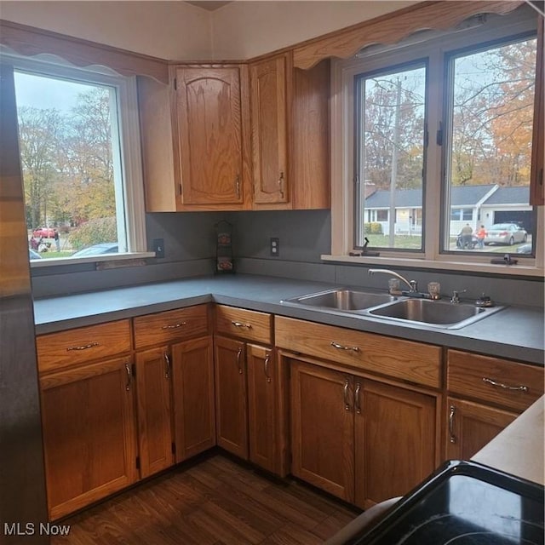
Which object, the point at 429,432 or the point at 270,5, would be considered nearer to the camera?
the point at 429,432

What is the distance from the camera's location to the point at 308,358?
82.0 inches

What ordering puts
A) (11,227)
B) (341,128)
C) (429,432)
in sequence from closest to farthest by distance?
(11,227)
(429,432)
(341,128)

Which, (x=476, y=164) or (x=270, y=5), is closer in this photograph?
(x=476, y=164)

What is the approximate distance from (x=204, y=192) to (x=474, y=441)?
1.89 metres

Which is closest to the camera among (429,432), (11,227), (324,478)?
(11,227)

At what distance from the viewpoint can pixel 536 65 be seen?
5.30ft

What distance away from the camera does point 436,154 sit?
2.25 metres

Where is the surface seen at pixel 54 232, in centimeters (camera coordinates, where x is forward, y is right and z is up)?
(251, -119, 22)

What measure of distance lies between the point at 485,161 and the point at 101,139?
6.82 ft

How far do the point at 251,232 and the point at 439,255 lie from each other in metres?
1.30

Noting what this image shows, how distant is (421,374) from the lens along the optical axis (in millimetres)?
1693

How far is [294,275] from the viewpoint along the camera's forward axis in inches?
113

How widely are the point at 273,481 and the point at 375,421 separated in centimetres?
74

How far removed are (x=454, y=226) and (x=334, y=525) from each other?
4.87 ft

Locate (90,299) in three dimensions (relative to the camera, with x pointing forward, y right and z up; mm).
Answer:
(2330, -919, -136)

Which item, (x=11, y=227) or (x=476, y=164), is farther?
(x=476, y=164)

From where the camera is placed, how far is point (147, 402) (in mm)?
2221

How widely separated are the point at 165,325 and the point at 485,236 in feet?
5.18

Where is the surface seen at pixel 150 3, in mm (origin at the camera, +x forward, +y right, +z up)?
(2648, -702, 1544)

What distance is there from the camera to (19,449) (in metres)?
1.50

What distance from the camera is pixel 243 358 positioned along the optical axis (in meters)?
2.34

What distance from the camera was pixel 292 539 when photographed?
1.92 metres
